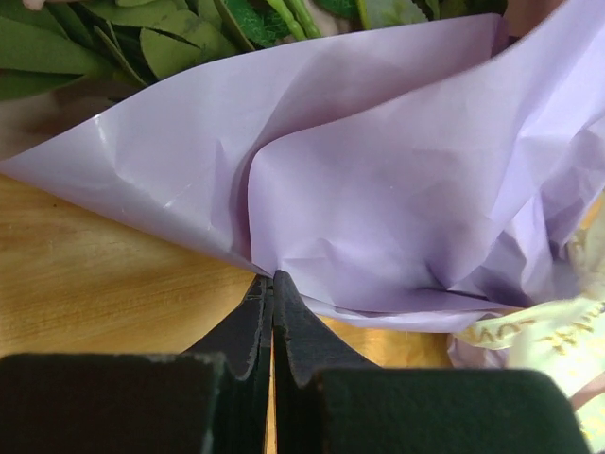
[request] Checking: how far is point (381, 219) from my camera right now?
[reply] approximately 15.4cm
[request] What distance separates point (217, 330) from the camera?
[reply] approximately 8.8cm
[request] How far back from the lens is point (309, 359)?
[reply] approximately 7.3cm
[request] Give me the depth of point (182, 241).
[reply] approximately 13.4cm
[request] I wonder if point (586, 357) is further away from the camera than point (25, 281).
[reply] yes
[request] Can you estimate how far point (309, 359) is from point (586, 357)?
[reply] approximately 15.9cm
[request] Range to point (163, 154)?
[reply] approximately 12.2cm
